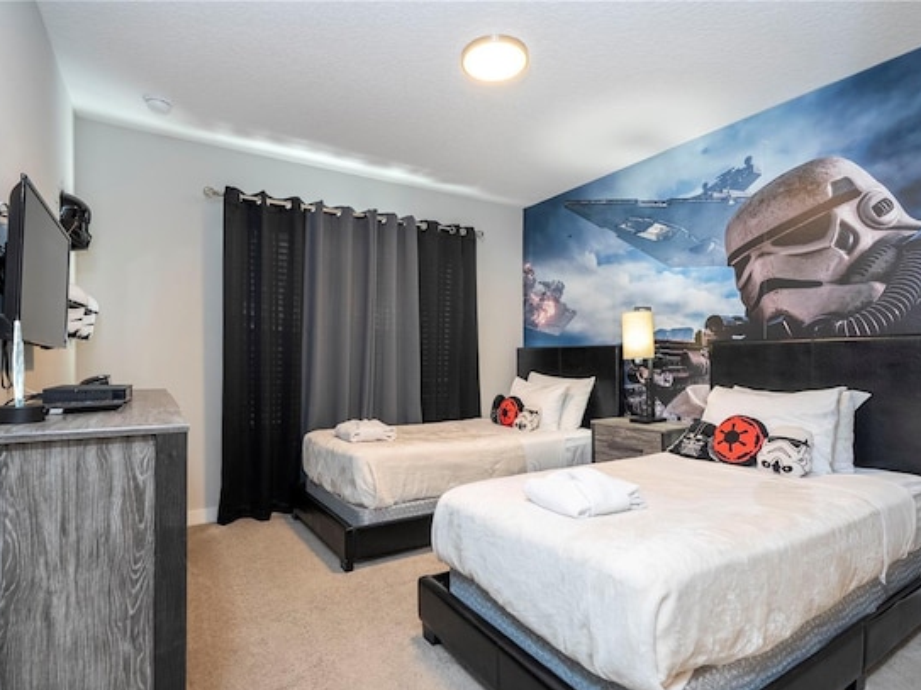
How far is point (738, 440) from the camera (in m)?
2.543
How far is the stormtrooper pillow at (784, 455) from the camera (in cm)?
234.4
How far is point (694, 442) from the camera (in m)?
2.751
